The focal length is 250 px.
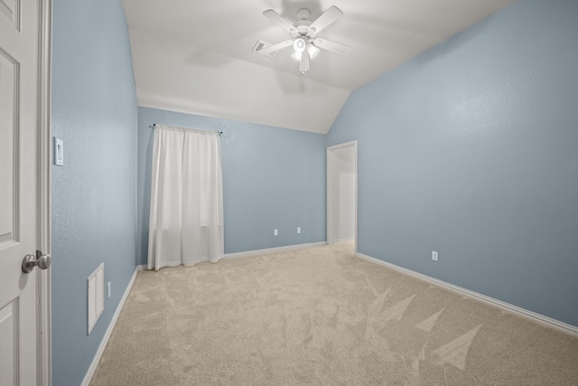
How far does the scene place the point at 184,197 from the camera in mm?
3654

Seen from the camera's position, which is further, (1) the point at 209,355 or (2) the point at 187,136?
(2) the point at 187,136

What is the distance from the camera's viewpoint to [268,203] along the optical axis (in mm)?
4355

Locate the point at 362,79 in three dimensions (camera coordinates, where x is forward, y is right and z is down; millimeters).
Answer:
(3685, 1096, -1687)

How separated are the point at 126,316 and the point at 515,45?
415 centimetres

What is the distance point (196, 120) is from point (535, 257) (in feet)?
13.7

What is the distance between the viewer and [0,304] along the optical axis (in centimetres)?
83

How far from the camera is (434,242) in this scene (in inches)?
114

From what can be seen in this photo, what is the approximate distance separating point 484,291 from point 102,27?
3835 mm

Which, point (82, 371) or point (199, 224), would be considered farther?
point (199, 224)

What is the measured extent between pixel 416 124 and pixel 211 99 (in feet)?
9.09

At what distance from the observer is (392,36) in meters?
2.65

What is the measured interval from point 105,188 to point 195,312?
1.27m

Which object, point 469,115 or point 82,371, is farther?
point 469,115

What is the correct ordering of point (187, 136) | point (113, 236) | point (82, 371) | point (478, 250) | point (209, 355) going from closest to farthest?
point (82, 371), point (209, 355), point (113, 236), point (478, 250), point (187, 136)

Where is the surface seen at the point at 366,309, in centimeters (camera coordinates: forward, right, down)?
(229, 70, 105)

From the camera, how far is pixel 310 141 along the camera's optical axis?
4.72m

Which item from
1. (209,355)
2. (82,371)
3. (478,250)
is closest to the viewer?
(82,371)

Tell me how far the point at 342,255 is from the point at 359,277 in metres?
1.02

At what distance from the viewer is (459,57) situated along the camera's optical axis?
260 centimetres

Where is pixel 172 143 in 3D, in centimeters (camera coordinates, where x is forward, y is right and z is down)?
(355, -162, -69)

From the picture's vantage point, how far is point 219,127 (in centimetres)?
393

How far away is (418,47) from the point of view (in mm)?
2871
